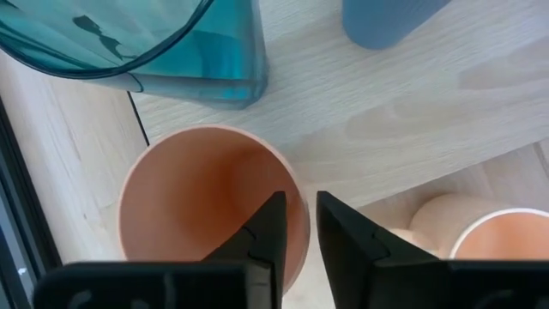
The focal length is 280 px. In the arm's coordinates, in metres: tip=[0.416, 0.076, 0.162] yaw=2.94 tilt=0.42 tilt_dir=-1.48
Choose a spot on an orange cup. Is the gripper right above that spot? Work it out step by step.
Orange cup: at (204, 177)
Where the gripper would land: (302, 206)
Offset right in the picture ≈ -0.058 m
Offset up in the picture ≈ 0.011 m
Picture right, in the arm's axes = (cos(yaw), sin(yaw)) = (cos(2.94), sin(2.94)) = (-0.980, 0.200)
Picture up, in the arm's axes = (-sin(yaw), cos(yaw)) = (-0.200, -0.980)
Move = offset right × picture right + offset up × picture up = -0.058 × (-0.980, 0.200) + 0.011 × (-0.200, -0.980) = (0.055, -0.022) m
New position = tip + move = (0.416, 0.076) + (0.055, -0.022) = (0.471, 0.054) m
Length of the move = √(0.055² + (-0.022)²) = 0.059 m
Lined up (within 0.02 m)? 0.059 ≥ 0.02, so no
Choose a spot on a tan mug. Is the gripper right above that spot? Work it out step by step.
Tan mug: at (466, 227)
Where the gripper would land: (302, 206)
Offset right in the picture ≈ 0.101 m
Offset up in the picture ≈ -0.022 m
Picture right, in the arm's axes = (cos(yaw), sin(yaw)) = (cos(2.94), sin(2.94)) = (-0.980, 0.200)
Picture up, in the arm's axes = (-sin(yaw), cos(yaw)) = (-0.200, -0.980)
Move = offset right × picture right + offset up × picture up = 0.101 × (-0.980, 0.200) + (-0.022) × (-0.200, -0.980) = (-0.095, 0.042) m
New position = tip + move = (0.416, 0.076) + (-0.095, 0.042) = (0.321, 0.118) m
Length of the move = √((-0.095)² + 0.042²) = 0.104 m
Lined up (within 0.02 m)? 0.104 ≥ 0.02, so no
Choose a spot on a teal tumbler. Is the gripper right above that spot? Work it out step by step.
Teal tumbler: at (176, 48)
Where the gripper would land: (302, 206)
Offset right in the picture ≈ -0.035 m
Offset up in the picture ≈ 0.050 m
Picture right, in the arm's axes = (cos(yaw), sin(yaw)) = (cos(2.94), sin(2.94)) = (-0.980, 0.200)
Picture up, in the arm's axes = (-sin(yaw), cos(yaw)) = (-0.200, -0.980)
Move = offset right × picture right + offset up × picture up = -0.035 × (-0.980, 0.200) + 0.050 × (-0.200, -0.980) = (0.024, -0.056) m
New position = tip + move = (0.416, 0.076) + (0.024, -0.056) = (0.440, 0.020) m
Length of the move = √(0.024² + (-0.056)²) = 0.061 m
Lined up (within 0.02 m)? 0.061 ≥ 0.02, so no
